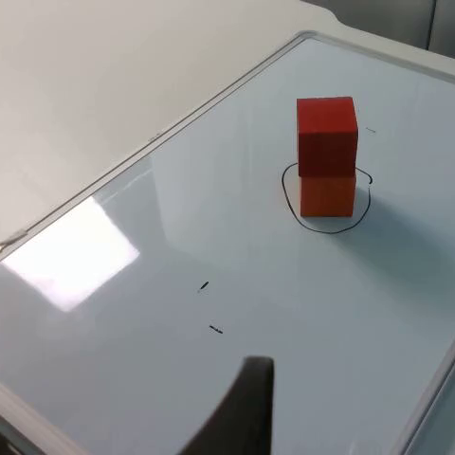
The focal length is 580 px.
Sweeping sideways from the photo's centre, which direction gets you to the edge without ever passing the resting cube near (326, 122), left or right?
left
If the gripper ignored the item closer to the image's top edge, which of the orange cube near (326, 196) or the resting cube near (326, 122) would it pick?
the orange cube
